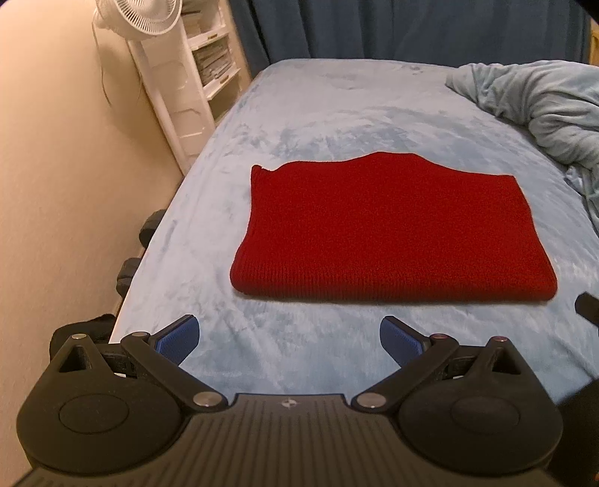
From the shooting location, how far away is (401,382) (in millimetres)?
67

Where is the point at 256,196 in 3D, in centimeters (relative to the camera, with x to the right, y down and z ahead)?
(-5.8, -9.0, 46.1)

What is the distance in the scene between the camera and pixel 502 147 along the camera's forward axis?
0.560 metres

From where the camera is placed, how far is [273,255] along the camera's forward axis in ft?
1.256

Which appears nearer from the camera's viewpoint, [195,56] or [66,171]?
[66,171]

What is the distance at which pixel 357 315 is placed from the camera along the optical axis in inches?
13.65

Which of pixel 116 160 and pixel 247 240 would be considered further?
pixel 116 160

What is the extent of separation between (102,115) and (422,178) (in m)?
1.003

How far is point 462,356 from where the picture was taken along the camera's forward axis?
3.16 inches

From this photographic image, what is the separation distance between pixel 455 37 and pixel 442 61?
16.6 centimetres

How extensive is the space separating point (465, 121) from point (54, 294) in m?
1.346

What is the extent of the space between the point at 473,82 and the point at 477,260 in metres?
0.842

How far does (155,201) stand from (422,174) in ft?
3.466

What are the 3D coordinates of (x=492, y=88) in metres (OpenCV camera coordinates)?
(0.681, -0.543, 0.637)

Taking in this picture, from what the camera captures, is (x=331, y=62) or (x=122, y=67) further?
(x=331, y=62)

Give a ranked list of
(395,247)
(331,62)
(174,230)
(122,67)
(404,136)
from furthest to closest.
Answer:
(331,62), (122,67), (404,136), (174,230), (395,247)

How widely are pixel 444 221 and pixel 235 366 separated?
374mm

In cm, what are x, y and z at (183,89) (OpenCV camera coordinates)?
(-43.5, -64.5, 92.7)

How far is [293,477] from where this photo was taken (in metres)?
0.038

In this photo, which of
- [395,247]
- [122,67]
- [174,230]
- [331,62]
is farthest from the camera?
[331,62]

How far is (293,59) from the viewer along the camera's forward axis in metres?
1.177

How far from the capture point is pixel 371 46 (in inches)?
42.44

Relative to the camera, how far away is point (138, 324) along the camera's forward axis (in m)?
0.377
